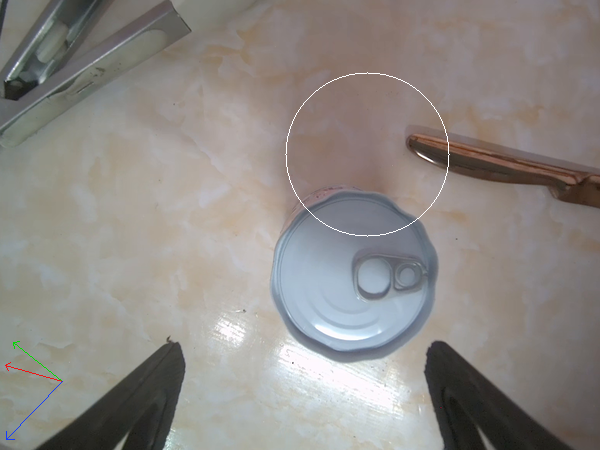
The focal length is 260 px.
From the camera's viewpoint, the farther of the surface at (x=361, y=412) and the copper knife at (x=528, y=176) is the surface at (x=361, y=412).
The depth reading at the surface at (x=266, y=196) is 17.2 cm.
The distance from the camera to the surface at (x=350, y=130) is 16.2 cm.
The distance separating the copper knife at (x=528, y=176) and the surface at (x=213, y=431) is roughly 27.8 cm.
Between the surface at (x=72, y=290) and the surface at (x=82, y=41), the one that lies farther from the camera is the surface at (x=72, y=290).
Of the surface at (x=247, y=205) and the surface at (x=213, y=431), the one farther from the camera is the surface at (x=213, y=431).
